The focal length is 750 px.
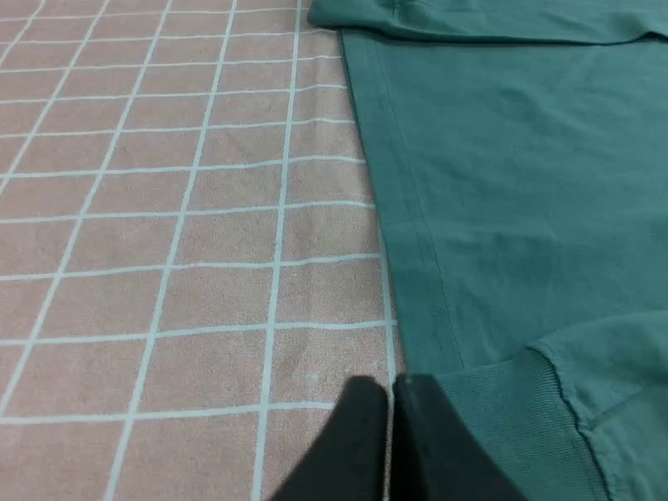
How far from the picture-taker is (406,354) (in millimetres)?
288

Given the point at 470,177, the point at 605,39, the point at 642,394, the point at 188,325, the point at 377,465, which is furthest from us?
the point at 605,39

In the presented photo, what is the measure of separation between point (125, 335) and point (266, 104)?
185 mm

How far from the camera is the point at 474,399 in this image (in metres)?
0.270

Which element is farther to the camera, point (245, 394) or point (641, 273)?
point (641, 273)

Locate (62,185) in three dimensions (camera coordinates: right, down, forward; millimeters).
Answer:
(-138, -33, 390)

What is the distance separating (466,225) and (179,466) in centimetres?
16.7

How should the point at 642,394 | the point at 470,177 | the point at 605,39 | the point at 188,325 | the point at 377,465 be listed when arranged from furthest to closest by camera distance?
the point at 605,39 > the point at 470,177 > the point at 188,325 > the point at 642,394 > the point at 377,465

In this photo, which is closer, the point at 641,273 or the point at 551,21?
the point at 641,273

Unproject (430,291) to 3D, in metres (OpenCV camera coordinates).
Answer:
(0.041, 0.017, 0.313)

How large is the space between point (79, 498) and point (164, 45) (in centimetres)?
33.7

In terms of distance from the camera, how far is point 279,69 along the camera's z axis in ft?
1.549

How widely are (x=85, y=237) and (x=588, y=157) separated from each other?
25.3 cm

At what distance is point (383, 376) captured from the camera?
0.281 meters

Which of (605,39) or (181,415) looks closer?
(181,415)

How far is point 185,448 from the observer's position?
0.265 metres

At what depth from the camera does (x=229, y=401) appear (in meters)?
0.278

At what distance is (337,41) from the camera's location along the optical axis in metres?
0.498

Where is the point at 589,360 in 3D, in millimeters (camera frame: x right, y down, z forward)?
(96, 42, 278)

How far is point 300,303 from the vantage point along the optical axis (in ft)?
1.031

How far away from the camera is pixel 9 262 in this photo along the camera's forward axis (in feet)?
1.138

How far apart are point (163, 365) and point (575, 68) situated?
30.8 centimetres

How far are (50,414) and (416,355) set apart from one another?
0.136 m
